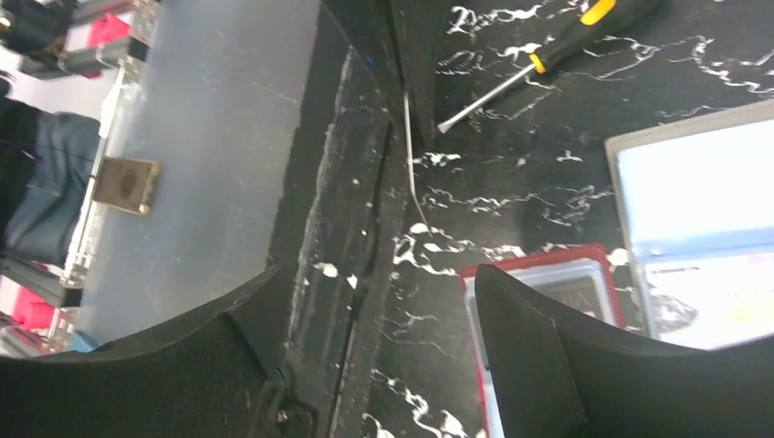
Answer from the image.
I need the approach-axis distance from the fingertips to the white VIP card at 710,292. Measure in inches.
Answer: 1.2 in ahead.
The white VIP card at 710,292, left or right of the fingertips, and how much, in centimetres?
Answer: Looks like 19.8 cm right.
